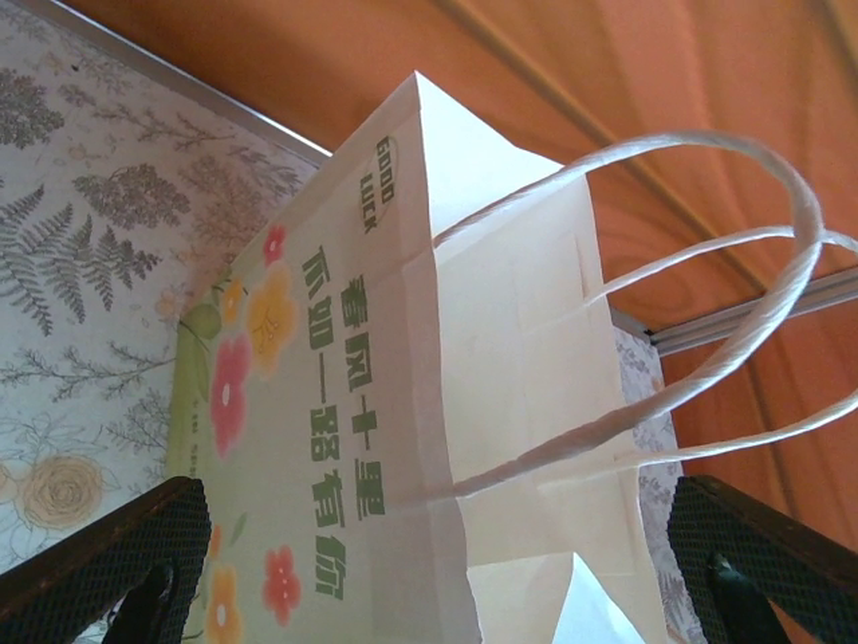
right shift needed to reach the paper bag at 365,368? Write 1 for yes and 0 for no.
0
What is the forward (approach-axis) distance from the jaw tips to the paper bag at 365,368 (mm)?
About 86 millimetres.
